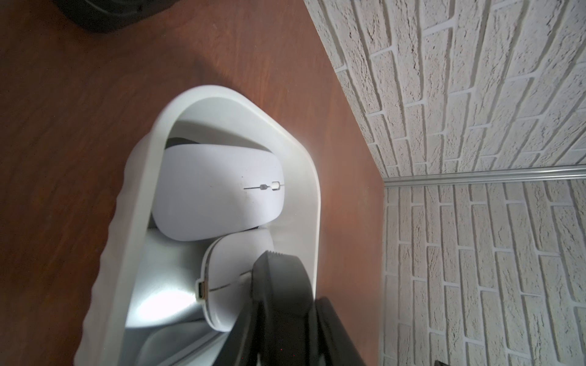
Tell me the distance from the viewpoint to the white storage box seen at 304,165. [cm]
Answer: The white storage box seen at 304,165 sits about 20.4 centimeters away.
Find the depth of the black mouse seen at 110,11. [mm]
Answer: About 100 millimeters.
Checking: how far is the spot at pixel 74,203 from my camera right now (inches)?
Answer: Around 4.4 inches.
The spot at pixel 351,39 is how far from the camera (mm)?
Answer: I'd estimate 414 millimeters.
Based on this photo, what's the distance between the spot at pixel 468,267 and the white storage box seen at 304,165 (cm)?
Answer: That's roughly 80.7 centimeters.
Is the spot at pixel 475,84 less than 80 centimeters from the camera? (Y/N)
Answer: Y
